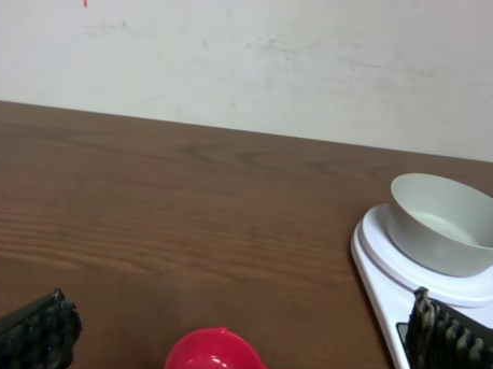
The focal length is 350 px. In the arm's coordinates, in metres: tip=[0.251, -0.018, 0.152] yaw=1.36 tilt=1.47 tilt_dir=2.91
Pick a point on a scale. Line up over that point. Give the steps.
Scale: pixel (483, 296)
Where the gripper would land: below the image
Error right in the image ≈ 0.229 m
Error up in the image ≈ 0.147 m
Image right, in the arm's axes = (cos(yaw), sin(yaw)) = (cos(1.36), sin(1.36)) = (0.209, 0.978)
Image up, in the arm's axes = (-sin(yaw), cos(yaw)) = (-0.978, 0.209)
Move = error right × image right + error up × image up = 0.229 × (0.209, 0.978) + 0.147 × (-0.978, 0.209) = (-0.096, 0.255) m
Target = tip + move = (0.251, -0.018) + (-0.096, 0.255) = (0.155, 0.237) m
Length of the move = √((-0.096)² + 0.255²) = 0.272 m
Lined up to begin with (within 0.02 m)? 0.272 ≥ 0.02, so no
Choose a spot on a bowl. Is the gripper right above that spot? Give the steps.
Bowl: pixel (483, 236)
Where the gripper would land: below the image
Error right in the image ≈ 0.254 m
Error up in the image ≈ 0.208 m
Image right, in the arm's axes = (cos(yaw), sin(yaw)) = (cos(1.36), sin(1.36)) = (0.209, 0.978)
Image up, in the arm's axes = (-sin(yaw), cos(yaw)) = (-0.978, 0.209)
Move = error right × image right + error up × image up = 0.254 × (0.209, 0.978) + 0.208 × (-0.978, 0.209) = (-0.150, 0.292) m
Target = tip + move = (0.251, -0.018) + (-0.150, 0.292) = (0.101, 0.274) m
Length of the move = √((-0.150)² + 0.292²) = 0.328 m
Lined up (within 0.02 m)? 0.328 ≥ 0.02, so no
